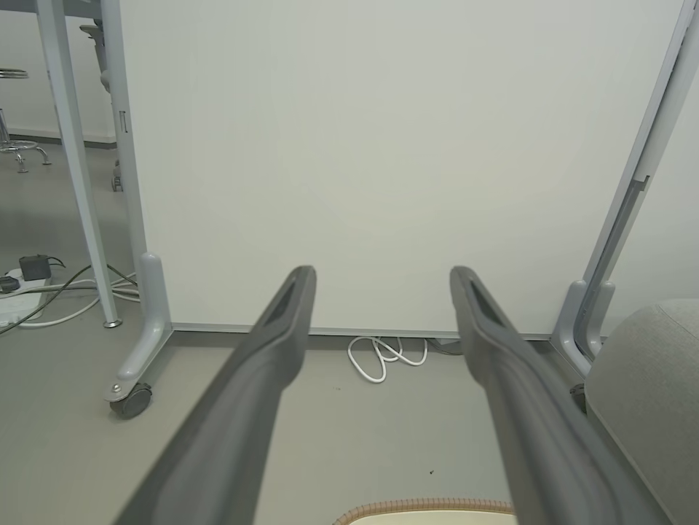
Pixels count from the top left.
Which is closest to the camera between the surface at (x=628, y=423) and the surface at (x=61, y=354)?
the surface at (x=628, y=423)

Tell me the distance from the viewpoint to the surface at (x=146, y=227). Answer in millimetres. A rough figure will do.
around 741 millimetres

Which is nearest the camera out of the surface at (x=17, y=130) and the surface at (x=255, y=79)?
the surface at (x=255, y=79)

